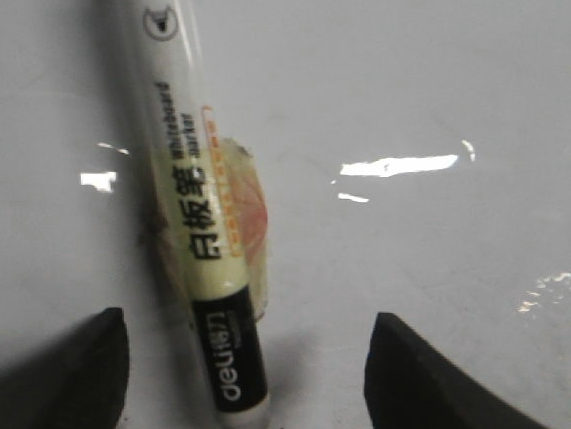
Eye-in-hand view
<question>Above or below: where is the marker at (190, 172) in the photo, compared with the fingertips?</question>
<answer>above</answer>
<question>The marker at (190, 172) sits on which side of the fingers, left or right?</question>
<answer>left</answer>
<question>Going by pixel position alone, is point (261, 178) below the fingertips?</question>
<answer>no</answer>
